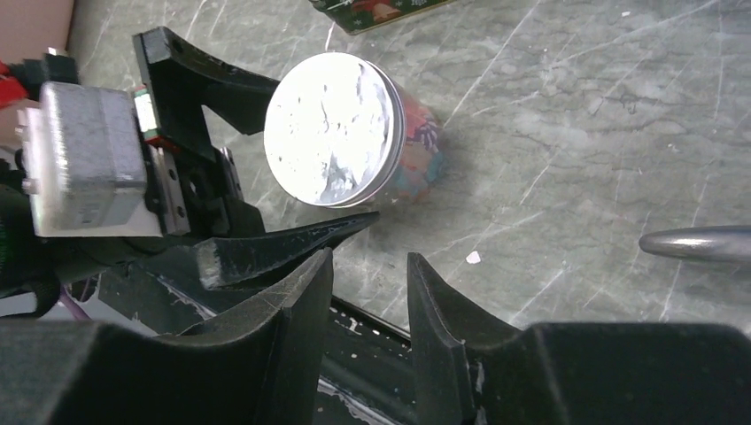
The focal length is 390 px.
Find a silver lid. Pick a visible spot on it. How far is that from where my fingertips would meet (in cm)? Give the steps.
Where the fingertips would meet: at (367, 259), depth ~ 14.9 cm
Silver lid: at (329, 117), depth ~ 20.3 cm
Forward = object depth - fingertip depth = 20.3 - 14.9 = 5.4 cm
Right of the fingertips ~ -2.2 cm
Down from the fingertips ~ -6.8 cm
Distance = sqrt(forward**2 + right**2 + down**2) = sqrt(5.4**2 + (-2.2)**2 + (-6.8)**2) = 9.0 cm
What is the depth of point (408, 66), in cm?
29.4
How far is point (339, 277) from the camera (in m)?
0.321
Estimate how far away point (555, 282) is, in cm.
25.3
